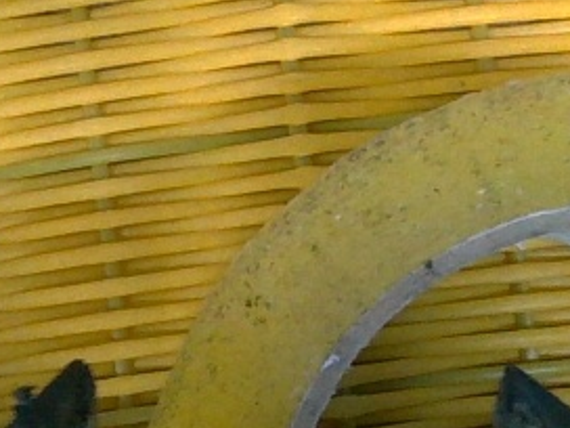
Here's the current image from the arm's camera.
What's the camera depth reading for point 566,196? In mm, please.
96 mm

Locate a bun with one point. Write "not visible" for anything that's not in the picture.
not visible

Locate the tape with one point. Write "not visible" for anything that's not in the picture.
418,177

